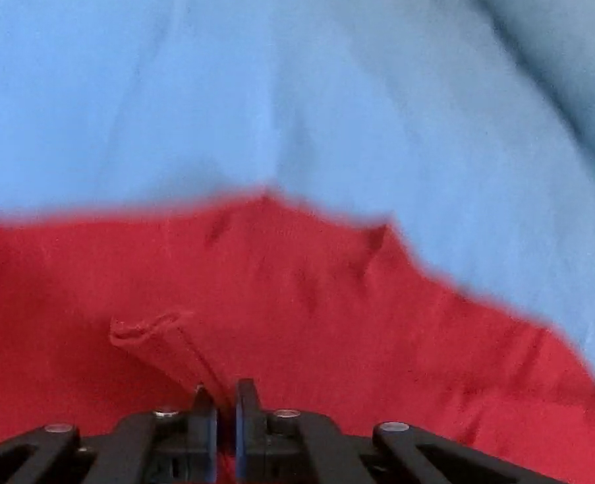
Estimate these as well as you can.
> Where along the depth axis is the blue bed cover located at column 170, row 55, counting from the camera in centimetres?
34.6
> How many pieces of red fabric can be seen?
There is one piece of red fabric.
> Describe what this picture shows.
A black robot gripper is pinching a fold of cloth that lies on a larger, wrinkled fabric surface.
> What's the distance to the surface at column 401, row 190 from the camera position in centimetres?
33.7
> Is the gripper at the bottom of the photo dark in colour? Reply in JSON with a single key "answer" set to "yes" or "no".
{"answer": "yes"}
